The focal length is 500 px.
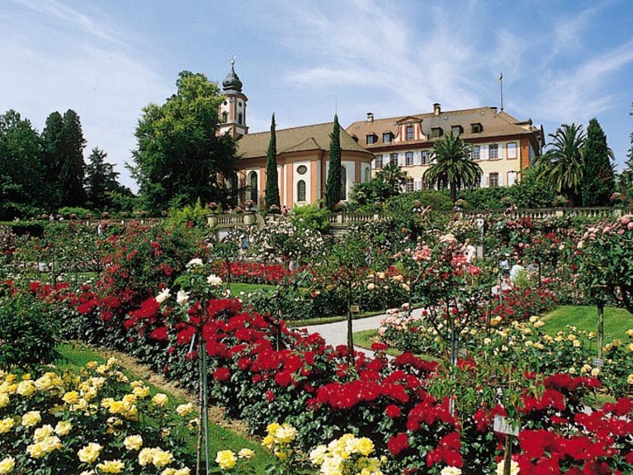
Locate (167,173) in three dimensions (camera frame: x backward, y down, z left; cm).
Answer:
(-3957, -500, 1174)

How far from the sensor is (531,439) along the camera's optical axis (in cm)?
342

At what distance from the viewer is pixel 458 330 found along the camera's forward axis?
5.80m

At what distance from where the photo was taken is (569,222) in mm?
21874

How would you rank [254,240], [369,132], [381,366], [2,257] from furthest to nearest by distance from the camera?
[369,132]
[254,240]
[2,257]
[381,366]

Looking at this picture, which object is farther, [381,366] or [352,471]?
[381,366]

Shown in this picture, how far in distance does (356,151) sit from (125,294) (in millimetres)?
38590

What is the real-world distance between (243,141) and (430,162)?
20928mm

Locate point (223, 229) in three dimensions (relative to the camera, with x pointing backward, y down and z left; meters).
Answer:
(-29.72, -0.49, 5.51)

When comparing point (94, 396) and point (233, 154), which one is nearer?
point (94, 396)

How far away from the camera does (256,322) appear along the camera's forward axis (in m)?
6.32

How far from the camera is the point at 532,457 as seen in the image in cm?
327

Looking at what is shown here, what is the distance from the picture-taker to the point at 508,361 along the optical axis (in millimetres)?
3679

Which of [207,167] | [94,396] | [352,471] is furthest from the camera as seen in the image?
[207,167]

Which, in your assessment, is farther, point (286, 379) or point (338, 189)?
point (338, 189)

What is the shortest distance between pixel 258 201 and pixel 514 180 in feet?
78.1

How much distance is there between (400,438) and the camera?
3918 millimetres

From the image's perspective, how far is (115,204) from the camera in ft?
165

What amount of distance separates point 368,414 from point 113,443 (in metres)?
2.08

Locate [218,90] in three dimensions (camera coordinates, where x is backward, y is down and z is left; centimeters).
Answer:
(-4252, -1242, 830)

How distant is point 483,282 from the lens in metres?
6.32

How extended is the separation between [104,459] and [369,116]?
56789 mm

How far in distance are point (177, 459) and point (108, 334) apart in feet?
17.0
